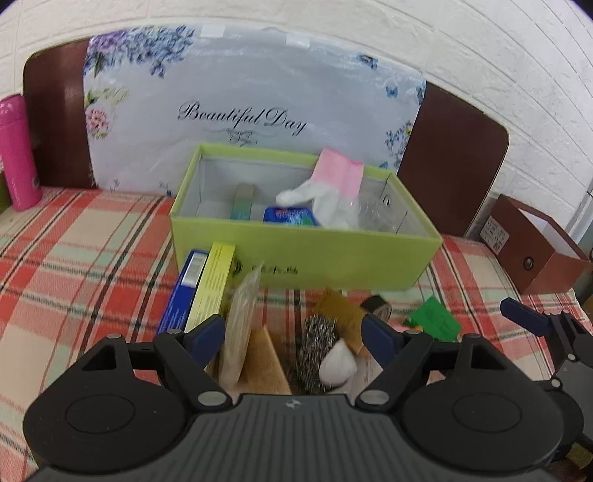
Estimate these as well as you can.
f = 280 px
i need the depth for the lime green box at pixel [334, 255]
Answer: Around 27.4 cm
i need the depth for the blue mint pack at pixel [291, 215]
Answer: Around 29.8 cm
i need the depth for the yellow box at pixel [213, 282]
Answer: Around 20.5 cm
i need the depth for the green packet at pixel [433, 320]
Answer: Around 28.3 cm
